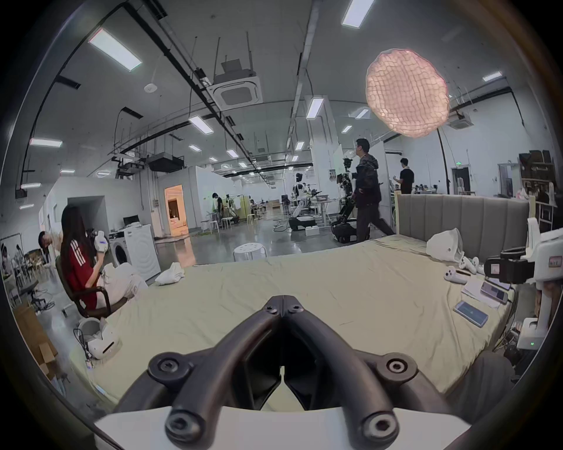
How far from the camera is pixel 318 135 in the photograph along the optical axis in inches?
232.24

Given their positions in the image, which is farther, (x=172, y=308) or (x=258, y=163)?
(x=258, y=163)

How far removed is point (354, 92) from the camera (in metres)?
4.920

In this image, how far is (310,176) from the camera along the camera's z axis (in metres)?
7.489

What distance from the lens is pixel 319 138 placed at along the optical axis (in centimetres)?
591.1

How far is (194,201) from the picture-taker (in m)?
6.576

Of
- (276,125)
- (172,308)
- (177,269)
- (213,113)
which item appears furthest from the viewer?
(276,125)

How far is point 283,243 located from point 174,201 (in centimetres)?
605.0

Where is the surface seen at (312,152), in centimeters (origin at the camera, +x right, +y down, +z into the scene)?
(122.8, -292.2, 613.0)

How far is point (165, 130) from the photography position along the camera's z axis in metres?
3.804

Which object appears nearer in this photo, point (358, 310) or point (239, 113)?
point (358, 310)

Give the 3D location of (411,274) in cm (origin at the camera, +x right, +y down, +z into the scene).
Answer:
(63.3, 24.0, 62.5)

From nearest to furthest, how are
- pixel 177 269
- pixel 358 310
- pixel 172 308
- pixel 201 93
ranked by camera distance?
pixel 358 310 < pixel 172 308 < pixel 177 269 < pixel 201 93

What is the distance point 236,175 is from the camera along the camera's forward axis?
768.1 centimetres

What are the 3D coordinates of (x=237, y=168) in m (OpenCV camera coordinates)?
(-2.197, -2.783, 7.667)

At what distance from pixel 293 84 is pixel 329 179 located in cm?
389.2

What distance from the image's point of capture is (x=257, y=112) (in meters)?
6.093

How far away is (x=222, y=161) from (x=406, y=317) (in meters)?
8.836

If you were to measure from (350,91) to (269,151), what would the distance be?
508.5 centimetres

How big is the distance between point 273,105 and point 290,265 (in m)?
7.055

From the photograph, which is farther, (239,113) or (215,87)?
(239,113)

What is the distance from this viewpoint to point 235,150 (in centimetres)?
731.7

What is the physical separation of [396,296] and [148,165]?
8.807 m
